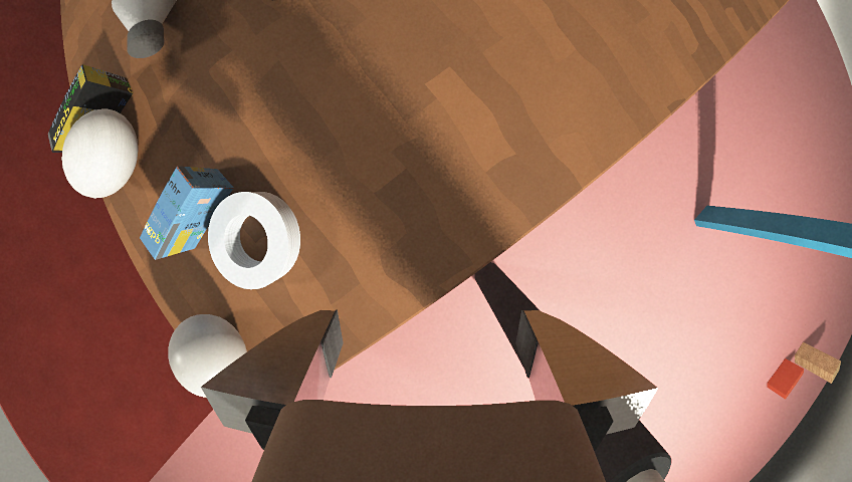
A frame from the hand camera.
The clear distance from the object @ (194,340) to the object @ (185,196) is 0.042 m.
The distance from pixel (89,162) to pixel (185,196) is 0.094 m.
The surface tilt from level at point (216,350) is 62 degrees.
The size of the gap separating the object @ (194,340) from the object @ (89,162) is 0.112 m.
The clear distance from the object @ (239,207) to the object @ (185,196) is 0.007 m.
